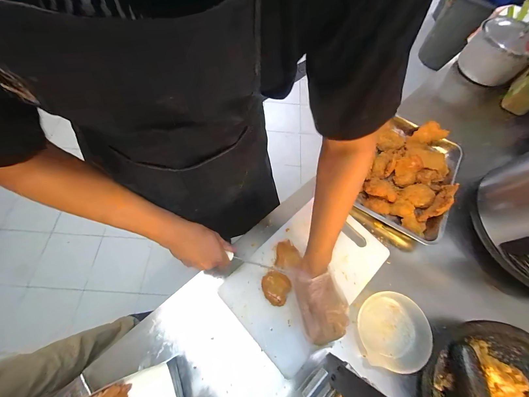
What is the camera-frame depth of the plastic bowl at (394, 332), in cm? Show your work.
Edge pixels: (394, 291), (394, 372)
Physical size parallel to the image plane: about 19.0 cm
Size in pixels = 372 - 291 = 81 px
Focal length: about 230 px
Depth = focal length * physical size / size in pixels = 230 * 19.0 / 81 = 54.0 cm
